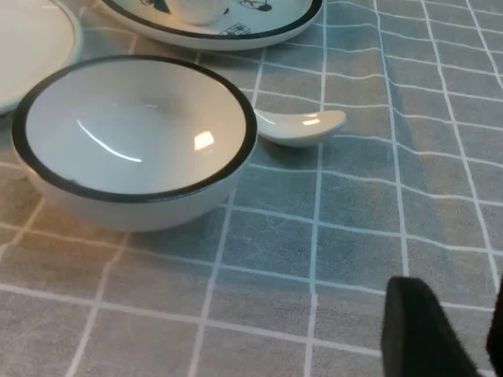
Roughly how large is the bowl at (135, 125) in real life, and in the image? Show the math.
Physical size ≈ 10.8 cm
Edges: (13, 143), (254, 143)
Size in the image = 254 - 13 = 241 px
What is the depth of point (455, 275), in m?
0.278
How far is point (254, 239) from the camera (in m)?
0.280
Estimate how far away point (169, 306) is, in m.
0.244
